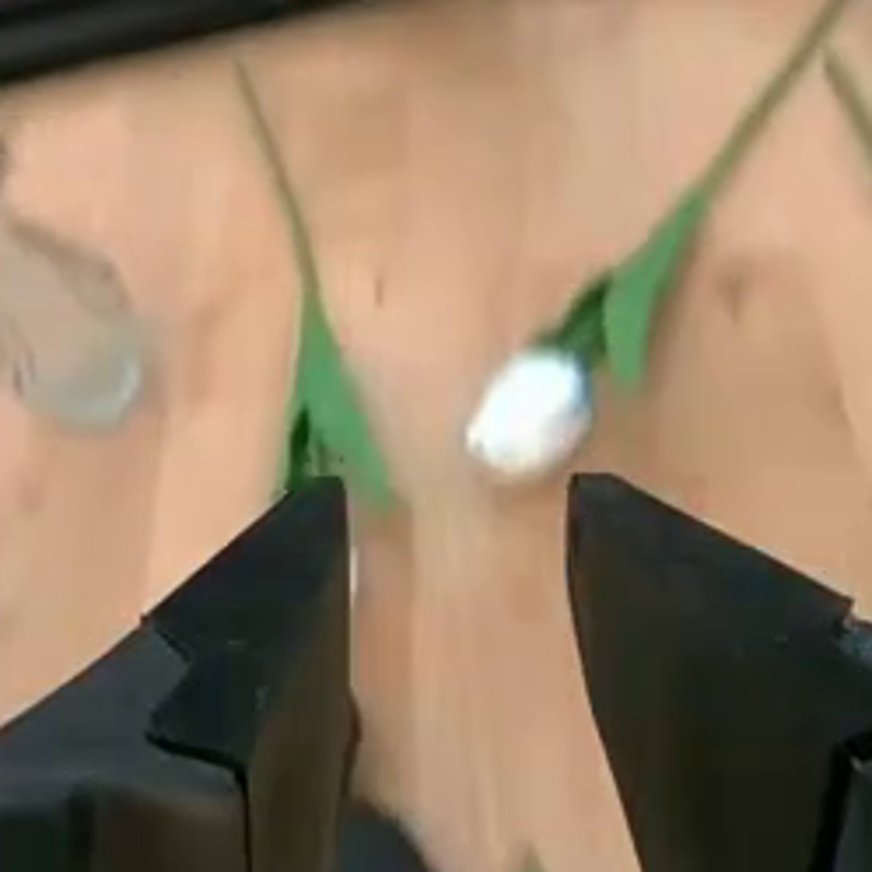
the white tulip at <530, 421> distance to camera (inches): 14
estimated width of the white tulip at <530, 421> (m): 0.03
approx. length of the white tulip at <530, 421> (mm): 45
